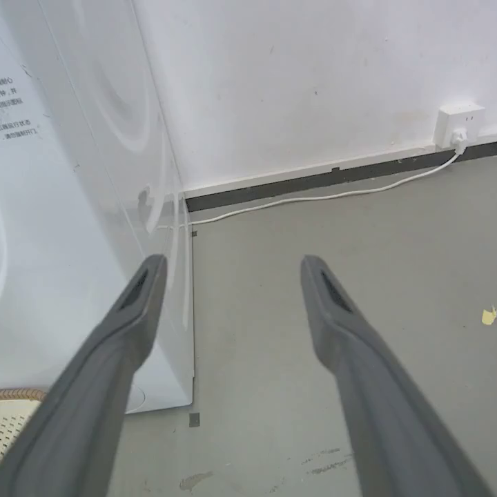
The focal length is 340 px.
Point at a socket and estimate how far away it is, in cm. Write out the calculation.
Position in the image: (460, 114)
Endpoints: (436, 125), (481, 125)
Span in pixels = 481 - 436 = 45 px
Physical span: about 10.7 cm
Distance = focal length * physical span / span in pixels = 340 * 10.7 / 45 = 80.8 cm
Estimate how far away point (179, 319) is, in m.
0.507
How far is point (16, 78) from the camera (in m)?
0.205
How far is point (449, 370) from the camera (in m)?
0.496
